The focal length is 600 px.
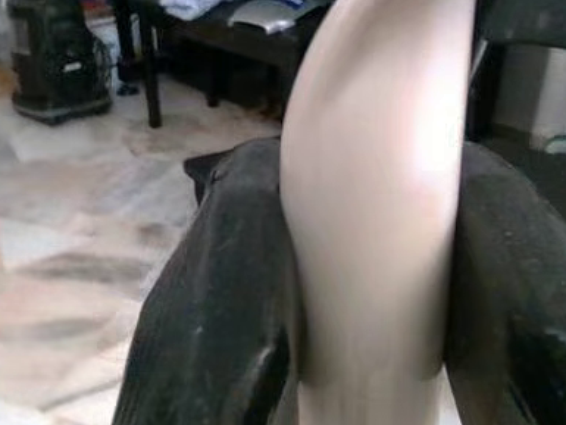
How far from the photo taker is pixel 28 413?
3.207 feet

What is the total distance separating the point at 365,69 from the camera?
6.1cm

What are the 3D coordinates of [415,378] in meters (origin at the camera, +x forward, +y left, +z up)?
(0.079, -0.017, -0.022)

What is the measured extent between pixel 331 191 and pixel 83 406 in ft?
3.391

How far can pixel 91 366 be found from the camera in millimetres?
1058

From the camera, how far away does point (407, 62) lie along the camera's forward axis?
0.197 ft

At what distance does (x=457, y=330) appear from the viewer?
7.5cm

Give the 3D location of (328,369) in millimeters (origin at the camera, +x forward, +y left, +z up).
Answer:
(79, -6, -20)

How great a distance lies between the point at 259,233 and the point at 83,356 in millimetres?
1095

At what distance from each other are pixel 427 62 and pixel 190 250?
0.035m

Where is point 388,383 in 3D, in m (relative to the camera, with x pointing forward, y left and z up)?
(0.079, -0.014, -0.022)

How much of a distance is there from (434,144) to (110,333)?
1.136 meters

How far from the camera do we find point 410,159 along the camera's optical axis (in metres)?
0.064

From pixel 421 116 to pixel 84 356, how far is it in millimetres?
1111

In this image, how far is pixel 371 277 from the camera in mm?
70

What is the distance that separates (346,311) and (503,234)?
2.0 centimetres

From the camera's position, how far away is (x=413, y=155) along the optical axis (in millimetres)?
63

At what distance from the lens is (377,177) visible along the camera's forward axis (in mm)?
64
